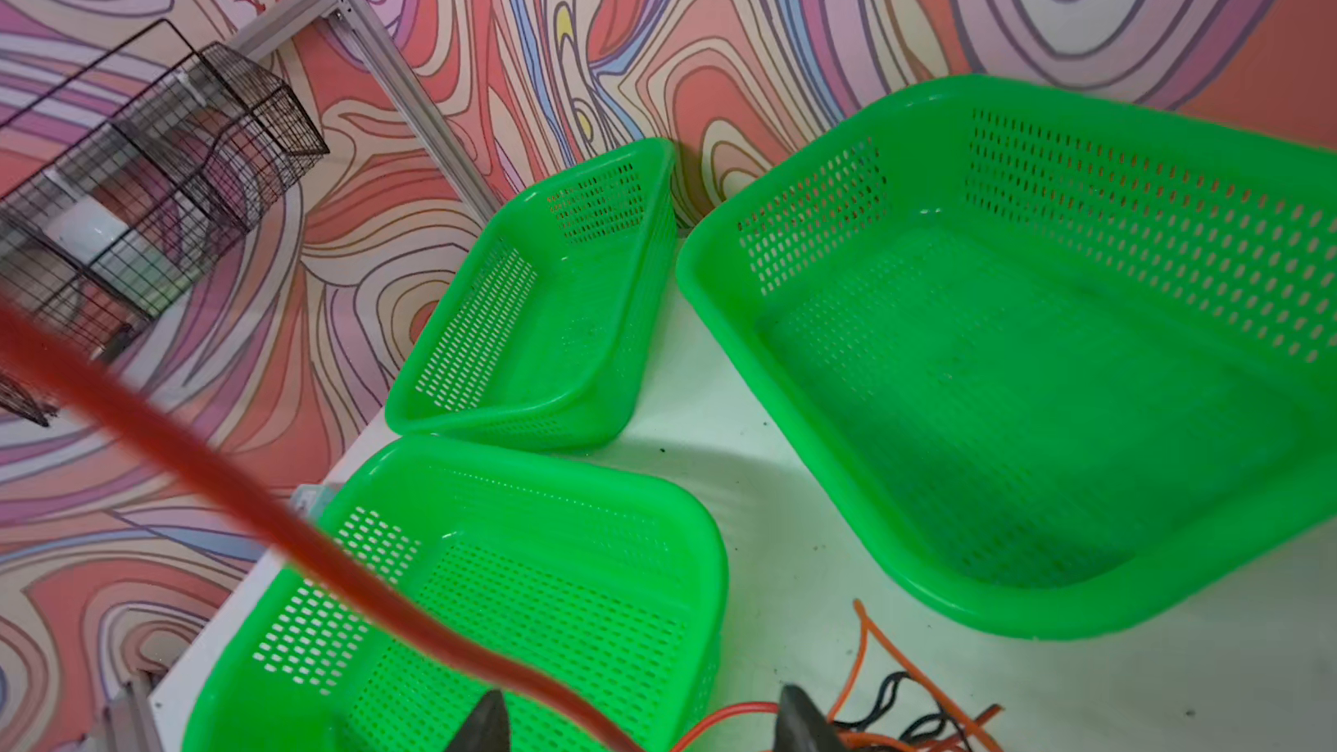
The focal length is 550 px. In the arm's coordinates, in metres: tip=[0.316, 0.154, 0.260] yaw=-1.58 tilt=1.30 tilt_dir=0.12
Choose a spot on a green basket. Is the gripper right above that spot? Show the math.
Green basket: at (1081, 325)
Spot straight below the gripper: below the image
Offset right in the image: about 0.219 m
Offset up in the image: about 0.254 m
Image right, in the arm's axes = (cos(yaw), sin(yaw)) = (cos(-1.58), sin(-1.58)) = (-0.009, -1.000)
Image up, in the arm's axes = (-sin(yaw), cos(yaw)) = (1.000, -0.009)
Move = offset right * image right + offset up * image up = 0.219 * (-0.009, -1.000) + 0.254 * (1.000, -0.009) = (0.252, -0.221) m
Target = tip + move = (0.316, 0.154) + (0.252, -0.221) = (0.568, -0.067) m
Length of the move = sqrt(0.252^2 + (-0.221)^2) = 0.335 m
Lined up (within 0.02 m)? 0.335 >= 0.02, so no
